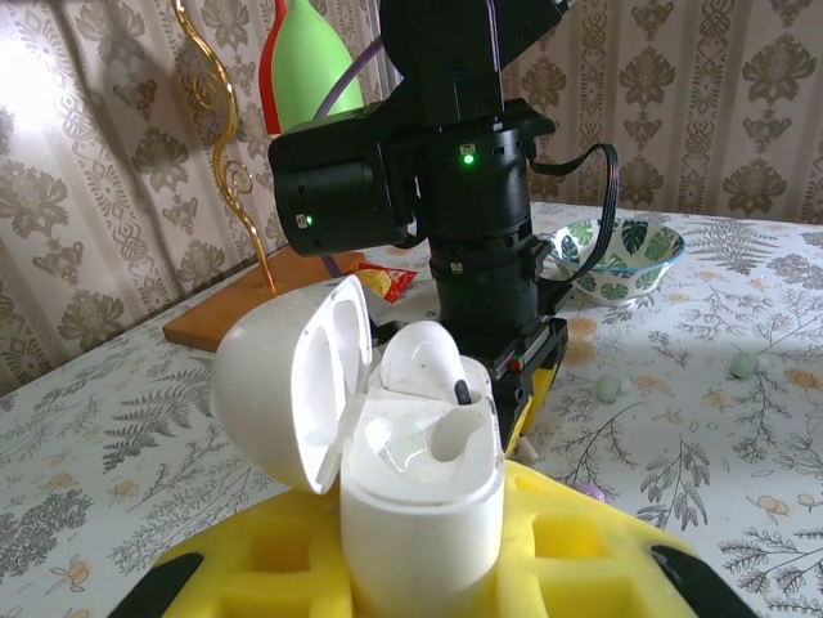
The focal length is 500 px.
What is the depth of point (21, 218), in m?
0.48
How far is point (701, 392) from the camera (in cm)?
35.9
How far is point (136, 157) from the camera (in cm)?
55.3
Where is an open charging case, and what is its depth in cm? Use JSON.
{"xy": [417, 488], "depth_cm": 5.5}
